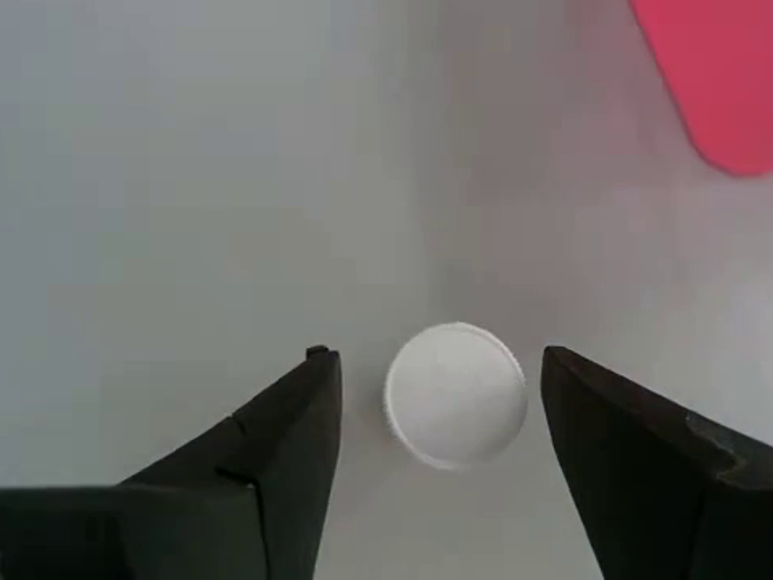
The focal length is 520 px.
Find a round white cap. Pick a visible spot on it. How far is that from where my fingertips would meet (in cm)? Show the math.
Where the fingertips would meet: pixel (456, 374), depth ≈ 10.9 cm
Round white cap: pixel (454, 395), depth ≈ 9.7 cm
Ahead = object depth - fingertip depth = 9.7 - 10.9 = -1.2 cm
Right of the fingertips ≈ -0.1 cm
Down from the fingertips ≈ 0.2 cm
Total distance = √(ahead² + right² + down²) = √((-1.2)² + (-0.1)² + 0.2²) = 1.2 cm
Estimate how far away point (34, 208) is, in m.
0.158
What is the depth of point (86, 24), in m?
0.176
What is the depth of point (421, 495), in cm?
14.2
